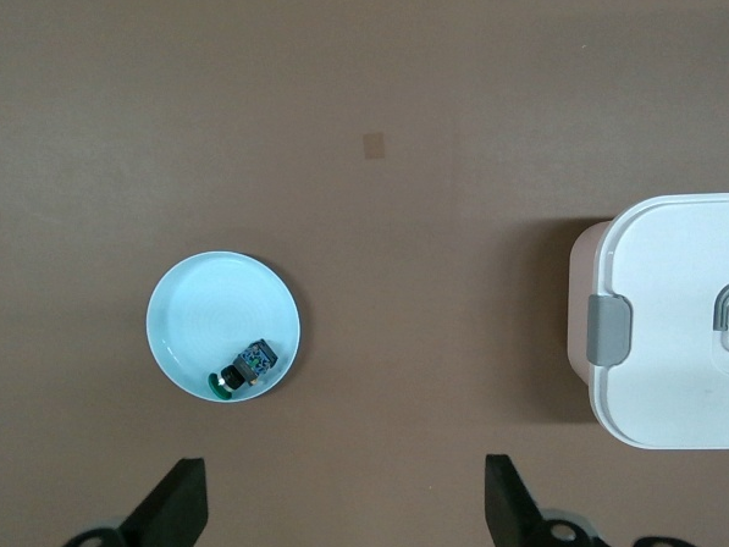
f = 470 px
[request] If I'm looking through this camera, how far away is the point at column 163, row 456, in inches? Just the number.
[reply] 24.2
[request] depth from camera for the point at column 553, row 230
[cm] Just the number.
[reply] 56.1
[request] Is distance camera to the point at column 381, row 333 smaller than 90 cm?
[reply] Yes.
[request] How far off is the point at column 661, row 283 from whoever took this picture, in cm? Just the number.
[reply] 40.8
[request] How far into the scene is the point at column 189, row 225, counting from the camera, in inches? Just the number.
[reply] 22.9
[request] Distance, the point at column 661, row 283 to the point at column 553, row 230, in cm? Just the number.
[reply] 16.8
